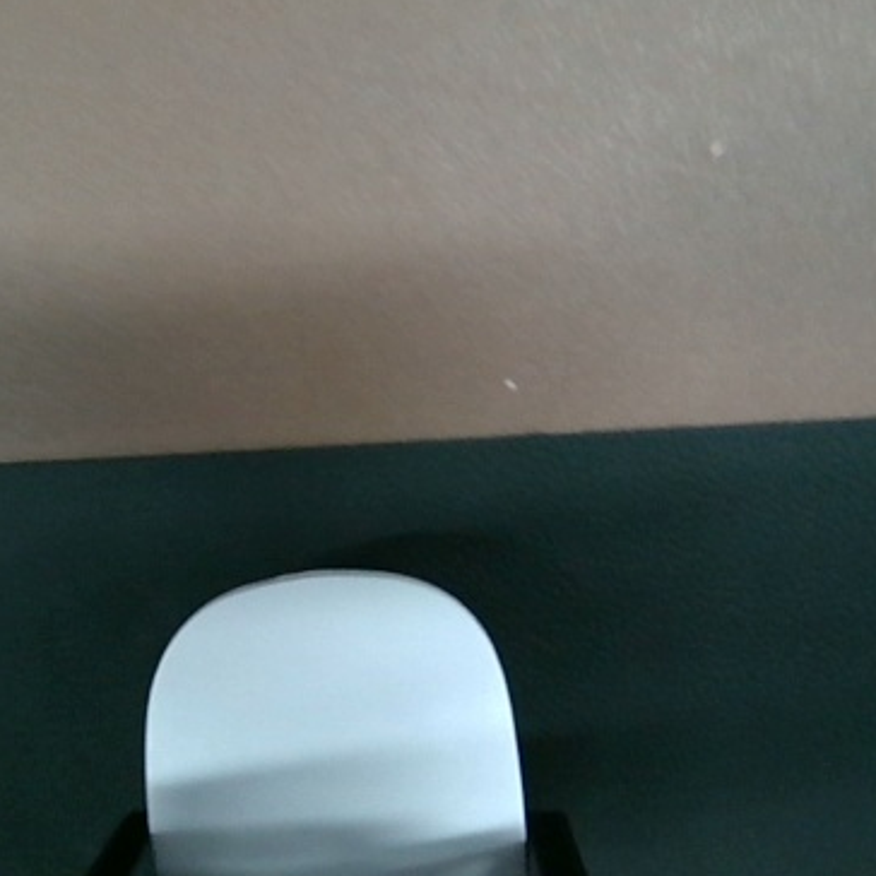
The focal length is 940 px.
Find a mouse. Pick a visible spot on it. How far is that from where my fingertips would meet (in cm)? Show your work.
Where the fingertips would meet: at (348, 854), depth ~ 16.4 cm
Mouse: at (333, 768), depth ~ 14.7 cm
Ahead = object depth - fingertip depth = 14.7 - 16.4 = -1.7 cm
Right of the fingertips ~ -0.1 cm
Down from the fingertips ~ -2.0 cm
Distance = sqrt(ahead**2 + right**2 + down**2) = sqrt((-1.7)**2 + (-0.1)**2 + (-2.0)**2) = 2.6 cm
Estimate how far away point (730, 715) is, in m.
0.180
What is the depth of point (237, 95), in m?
0.147
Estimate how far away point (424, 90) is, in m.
0.147
